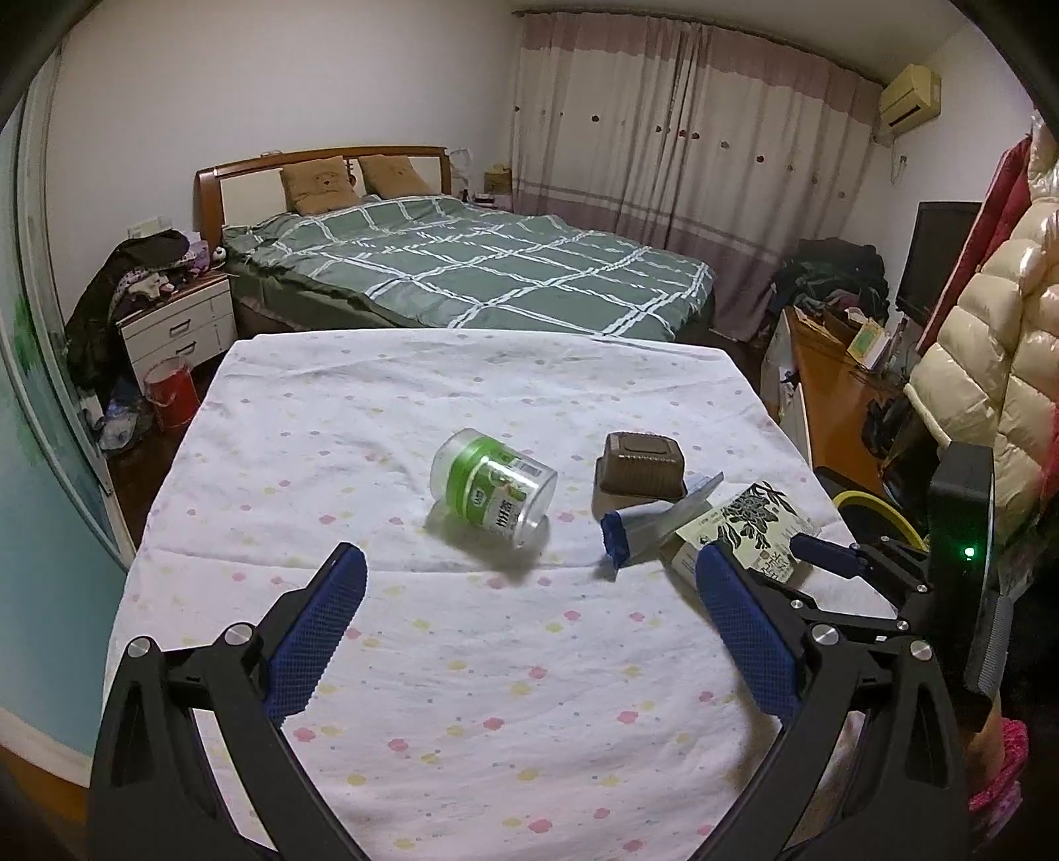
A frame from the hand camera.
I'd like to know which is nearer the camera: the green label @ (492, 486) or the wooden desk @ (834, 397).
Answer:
green label
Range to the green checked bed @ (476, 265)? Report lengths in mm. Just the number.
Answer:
1356
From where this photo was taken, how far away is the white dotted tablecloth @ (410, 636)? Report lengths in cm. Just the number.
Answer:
19.8
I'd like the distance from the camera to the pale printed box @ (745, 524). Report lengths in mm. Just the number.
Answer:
253
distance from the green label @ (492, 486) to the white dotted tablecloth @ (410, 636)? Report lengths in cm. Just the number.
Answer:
10.1
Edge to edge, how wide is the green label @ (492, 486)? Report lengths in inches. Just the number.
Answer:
2.0
